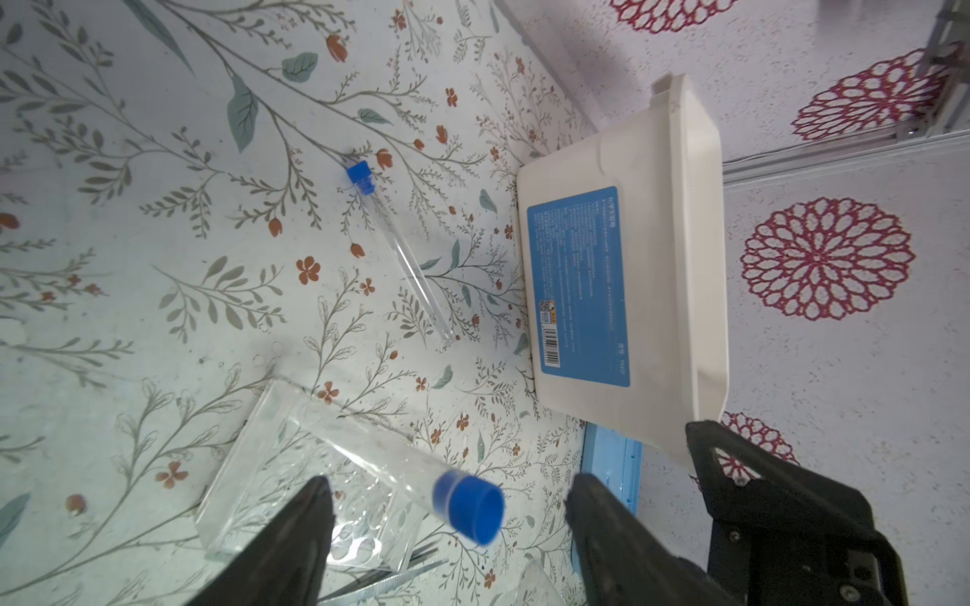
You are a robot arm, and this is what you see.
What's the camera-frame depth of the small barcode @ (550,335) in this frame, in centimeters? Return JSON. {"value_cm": 38.8}
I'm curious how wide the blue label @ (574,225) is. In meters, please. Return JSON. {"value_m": 0.096}
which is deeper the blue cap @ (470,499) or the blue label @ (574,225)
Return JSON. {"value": "blue label"}
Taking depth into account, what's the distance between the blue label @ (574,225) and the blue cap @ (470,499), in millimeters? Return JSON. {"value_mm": 303}
